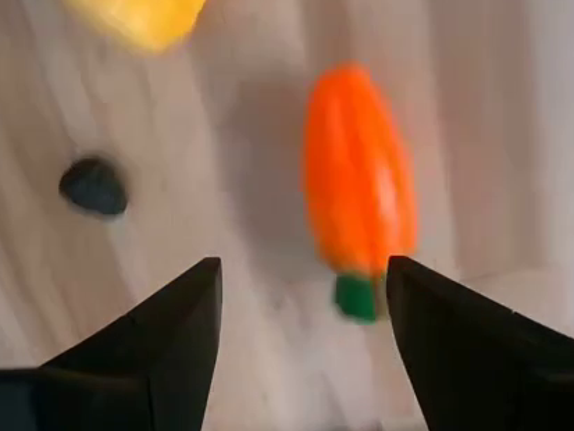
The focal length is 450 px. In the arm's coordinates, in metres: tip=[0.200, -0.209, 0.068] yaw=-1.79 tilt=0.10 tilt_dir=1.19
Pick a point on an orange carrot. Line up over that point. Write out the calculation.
Orange carrot: pixel (360, 186)
Spot straight below the gripper: (313, 202)
Gap right in the picture ≈ 0.016 m
Gap up in the picture ≈ 0.009 m
Picture right, in the arm's axes = (cos(yaw), sin(yaw)) = (cos(-1.79), sin(-1.79)) = (-0.217, -0.976)
Picture up, in the arm's axes = (-sin(yaw), cos(yaw)) = (0.976, -0.217)
Move = gap right × picture right + gap up × picture up = 0.016 × (-0.217, -0.976) + 0.009 × (0.976, -0.217) = (0.005, -0.018) m
New position = tip + move = (0.200, -0.209) + (0.005, -0.018) = (0.205, -0.227) m
Length of the move = √(0.005² + (-0.018)²) = 0.019 m
Already lined up (within 0.02 m)? 0.019 < 0.02, so yes
